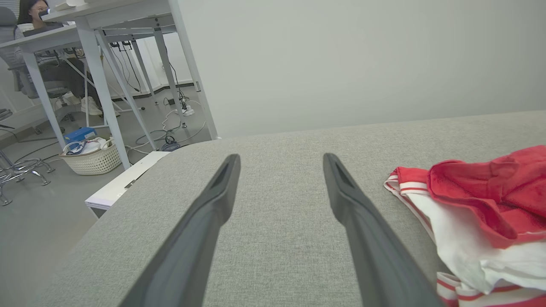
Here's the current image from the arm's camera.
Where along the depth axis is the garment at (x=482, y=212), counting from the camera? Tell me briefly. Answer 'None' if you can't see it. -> Close to 176 mm.
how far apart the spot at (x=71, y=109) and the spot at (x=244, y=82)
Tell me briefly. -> roughly 2624 mm
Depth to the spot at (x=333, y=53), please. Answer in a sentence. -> That's 612 mm.
